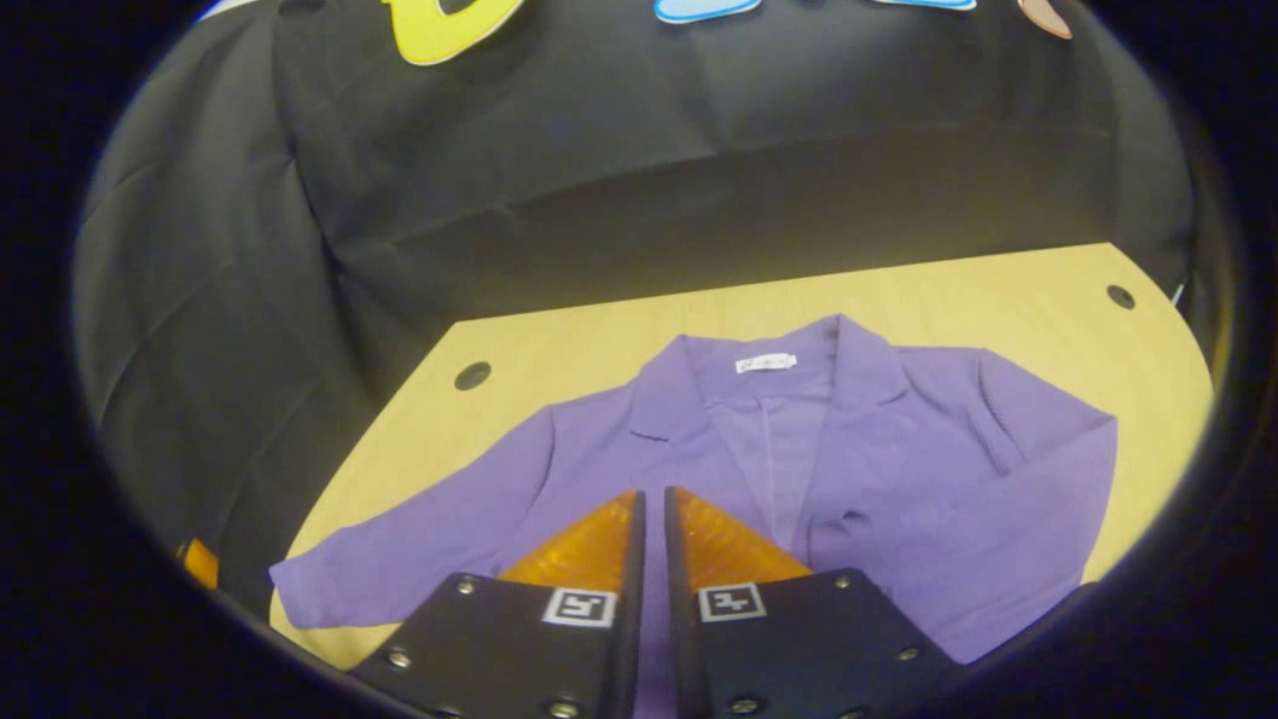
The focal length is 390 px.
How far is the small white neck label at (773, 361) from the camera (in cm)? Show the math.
Actual size: about 5.7 cm
Opposite edges: (734, 365), (797, 359)
Apparent size = sqrt((797 - 734)^2 + (365 - 359)^2) = 63 px
Depth = focal length * actual size / apparent size = 390 * 5.7 / 63 = 35.3 cm
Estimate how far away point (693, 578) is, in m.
0.076
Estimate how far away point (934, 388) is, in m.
0.243
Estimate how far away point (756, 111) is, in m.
0.331
